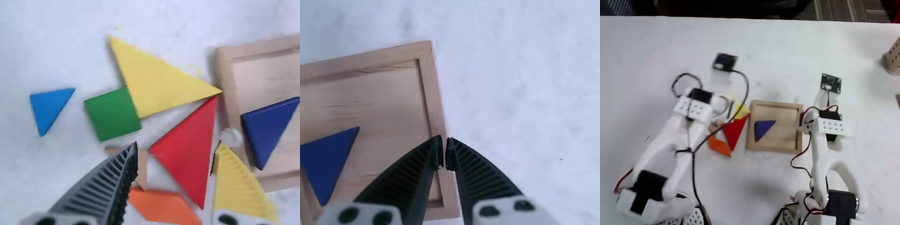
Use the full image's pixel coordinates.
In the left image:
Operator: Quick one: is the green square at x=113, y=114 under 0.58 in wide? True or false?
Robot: false
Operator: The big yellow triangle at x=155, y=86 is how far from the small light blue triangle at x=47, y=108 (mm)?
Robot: about 85 mm
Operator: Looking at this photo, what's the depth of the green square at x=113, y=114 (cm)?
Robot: about 17 cm
